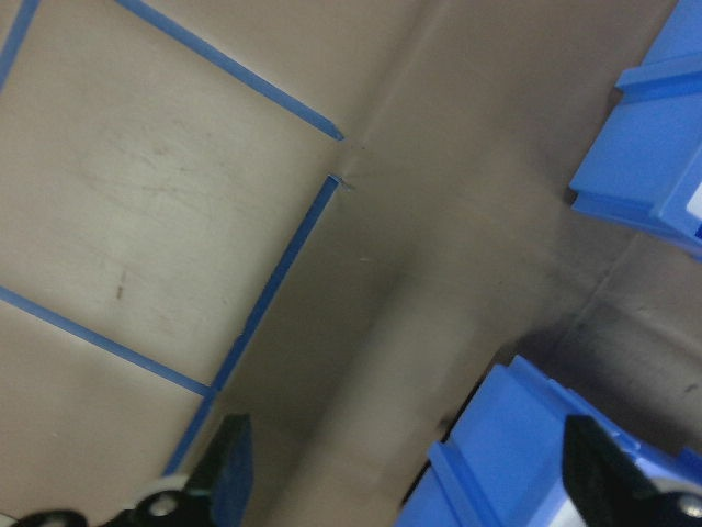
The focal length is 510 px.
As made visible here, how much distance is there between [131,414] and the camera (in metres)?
0.424

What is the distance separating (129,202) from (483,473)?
324mm

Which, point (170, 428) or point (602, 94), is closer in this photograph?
point (602, 94)

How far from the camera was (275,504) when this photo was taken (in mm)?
451

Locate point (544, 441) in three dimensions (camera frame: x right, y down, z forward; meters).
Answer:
(0.115, 0.108, 0.309)

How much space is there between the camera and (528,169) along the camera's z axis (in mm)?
398

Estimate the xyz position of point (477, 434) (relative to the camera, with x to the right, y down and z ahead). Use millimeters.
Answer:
(92, 128, 382)

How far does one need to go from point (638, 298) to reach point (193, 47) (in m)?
0.405

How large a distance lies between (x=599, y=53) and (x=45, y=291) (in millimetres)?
463

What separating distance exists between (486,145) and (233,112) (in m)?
0.193

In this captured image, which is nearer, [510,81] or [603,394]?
[510,81]

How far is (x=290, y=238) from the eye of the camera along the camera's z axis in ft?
1.309

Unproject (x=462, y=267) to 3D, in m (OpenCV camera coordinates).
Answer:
(0.087, 0.003, 0.413)

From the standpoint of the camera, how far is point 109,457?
431mm

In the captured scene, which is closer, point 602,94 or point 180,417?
point 602,94

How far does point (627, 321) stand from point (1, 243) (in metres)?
0.508

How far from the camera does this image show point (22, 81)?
361mm

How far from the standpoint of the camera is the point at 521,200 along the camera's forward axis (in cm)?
40.4

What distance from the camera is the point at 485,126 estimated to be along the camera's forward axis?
389 mm

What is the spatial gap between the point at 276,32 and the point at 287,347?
9.51 inches

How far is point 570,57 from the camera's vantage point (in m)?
0.381
